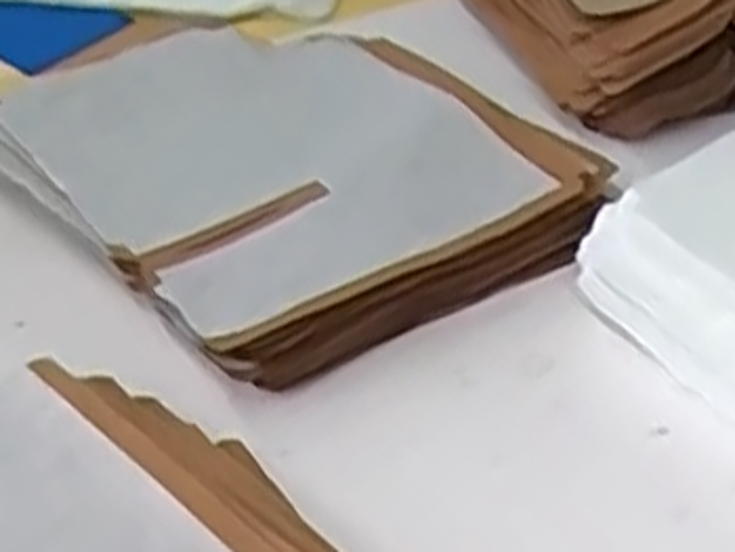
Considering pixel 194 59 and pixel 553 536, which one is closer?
pixel 553 536

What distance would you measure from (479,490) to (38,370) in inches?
6.72

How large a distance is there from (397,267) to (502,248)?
55 millimetres

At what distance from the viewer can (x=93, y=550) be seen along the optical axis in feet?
1.440

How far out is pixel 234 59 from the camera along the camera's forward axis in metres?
0.689

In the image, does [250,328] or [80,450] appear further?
[250,328]

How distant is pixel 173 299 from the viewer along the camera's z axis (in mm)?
535

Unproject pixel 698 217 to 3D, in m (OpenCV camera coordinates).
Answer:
(0.131, -0.023, 0.517)

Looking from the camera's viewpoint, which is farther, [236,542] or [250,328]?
[250,328]

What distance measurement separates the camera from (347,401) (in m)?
0.534

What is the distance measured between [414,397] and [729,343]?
0.125m

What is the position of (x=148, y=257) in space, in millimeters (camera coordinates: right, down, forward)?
(-94, -8, 571)

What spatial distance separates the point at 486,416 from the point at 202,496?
0.121 m

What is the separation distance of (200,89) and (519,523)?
31.1cm

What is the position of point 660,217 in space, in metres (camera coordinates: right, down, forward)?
(0.115, -0.023, 0.515)

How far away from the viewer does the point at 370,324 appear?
0.550 meters

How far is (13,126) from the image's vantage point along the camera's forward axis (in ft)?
2.150

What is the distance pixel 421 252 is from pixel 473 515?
0.121 m

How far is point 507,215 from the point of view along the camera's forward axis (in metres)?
0.570

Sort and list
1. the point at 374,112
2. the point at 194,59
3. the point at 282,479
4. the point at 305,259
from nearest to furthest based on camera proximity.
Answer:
the point at 282,479, the point at 305,259, the point at 374,112, the point at 194,59

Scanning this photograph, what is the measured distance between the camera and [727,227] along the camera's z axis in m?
0.515

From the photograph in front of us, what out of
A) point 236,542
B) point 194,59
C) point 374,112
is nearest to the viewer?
point 236,542

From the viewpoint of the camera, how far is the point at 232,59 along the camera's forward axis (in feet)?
2.256
